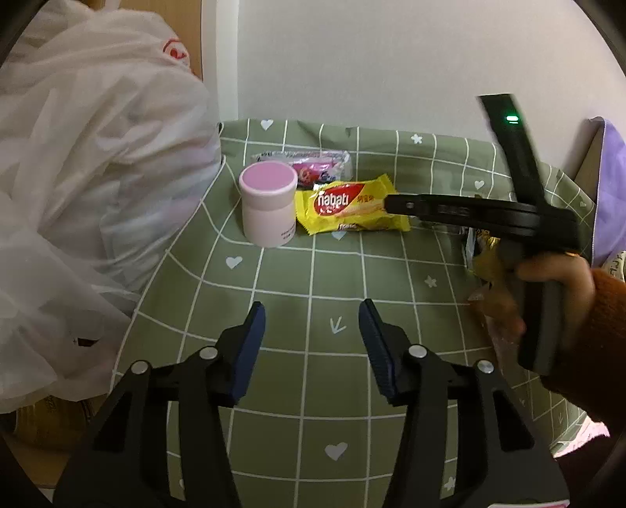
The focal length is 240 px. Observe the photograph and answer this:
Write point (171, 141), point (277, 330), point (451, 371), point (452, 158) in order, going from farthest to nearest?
point (452, 158) → point (277, 330) → point (171, 141) → point (451, 371)

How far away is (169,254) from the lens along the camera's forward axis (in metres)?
0.15

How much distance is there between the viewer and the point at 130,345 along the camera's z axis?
0.12 metres

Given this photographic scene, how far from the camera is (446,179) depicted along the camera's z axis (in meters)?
0.25

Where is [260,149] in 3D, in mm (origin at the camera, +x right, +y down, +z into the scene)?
(-55, -119, 257)

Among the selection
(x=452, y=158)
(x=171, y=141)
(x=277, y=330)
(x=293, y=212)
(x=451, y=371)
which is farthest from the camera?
(x=452, y=158)

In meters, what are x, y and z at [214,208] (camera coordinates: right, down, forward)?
(-0.079, -0.037, 0.189)

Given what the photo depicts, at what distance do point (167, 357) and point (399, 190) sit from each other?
0.953ft

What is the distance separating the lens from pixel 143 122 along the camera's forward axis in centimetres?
9.5

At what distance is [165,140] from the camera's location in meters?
0.11

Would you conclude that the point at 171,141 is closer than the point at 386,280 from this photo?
Yes

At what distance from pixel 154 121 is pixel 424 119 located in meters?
0.28

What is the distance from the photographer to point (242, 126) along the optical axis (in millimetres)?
243

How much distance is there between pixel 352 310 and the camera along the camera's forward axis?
0.19 meters

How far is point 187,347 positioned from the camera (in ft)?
0.50

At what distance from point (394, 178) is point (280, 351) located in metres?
0.22

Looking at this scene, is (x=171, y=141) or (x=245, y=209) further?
(x=245, y=209)

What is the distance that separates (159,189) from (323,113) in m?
0.21

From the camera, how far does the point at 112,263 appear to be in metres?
0.11

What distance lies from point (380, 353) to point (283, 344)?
102 mm

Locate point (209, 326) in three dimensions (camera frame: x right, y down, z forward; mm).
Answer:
(-75, 57, 166)

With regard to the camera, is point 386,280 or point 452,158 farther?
point 452,158

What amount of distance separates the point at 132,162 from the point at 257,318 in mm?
101
